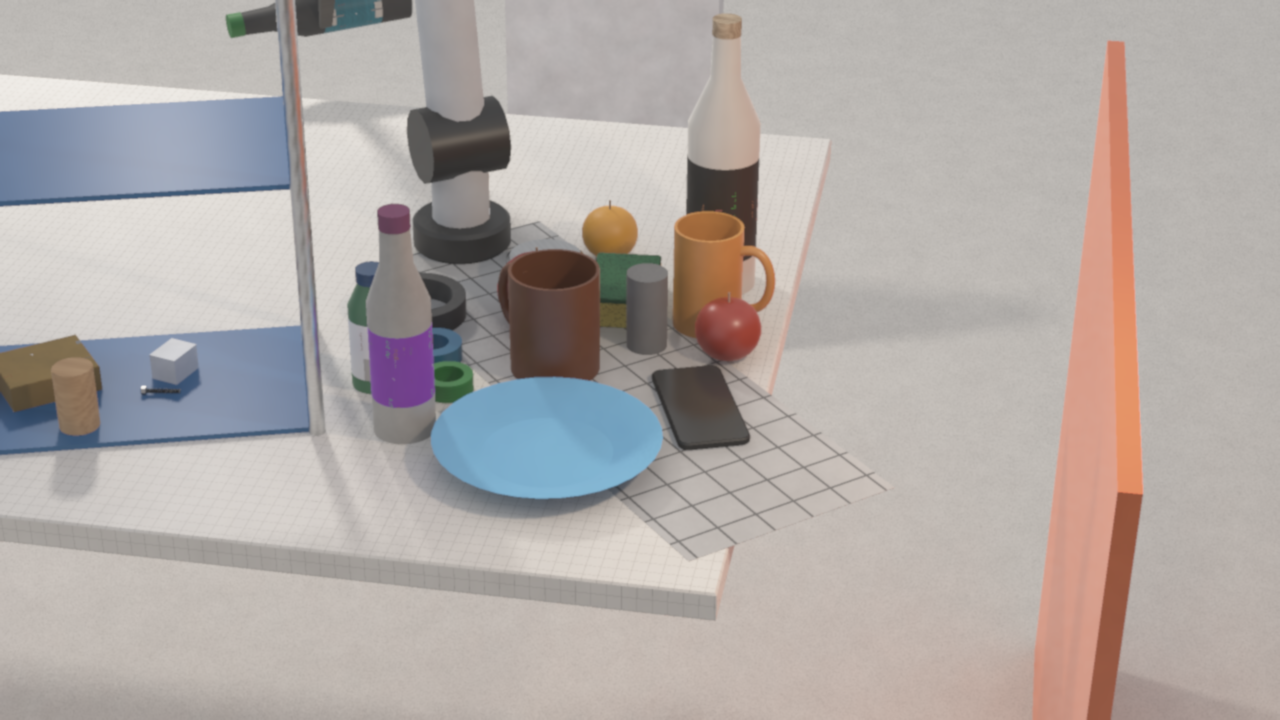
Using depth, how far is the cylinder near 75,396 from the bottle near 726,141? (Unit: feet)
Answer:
2.3
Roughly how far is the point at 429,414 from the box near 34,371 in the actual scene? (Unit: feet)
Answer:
1.3
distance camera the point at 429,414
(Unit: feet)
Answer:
6.8
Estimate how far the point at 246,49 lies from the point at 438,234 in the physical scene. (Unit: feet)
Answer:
9.0
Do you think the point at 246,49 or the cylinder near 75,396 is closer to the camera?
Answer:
cylinder near 75,396
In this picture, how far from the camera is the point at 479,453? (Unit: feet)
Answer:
6.7
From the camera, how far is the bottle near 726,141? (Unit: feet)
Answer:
7.4
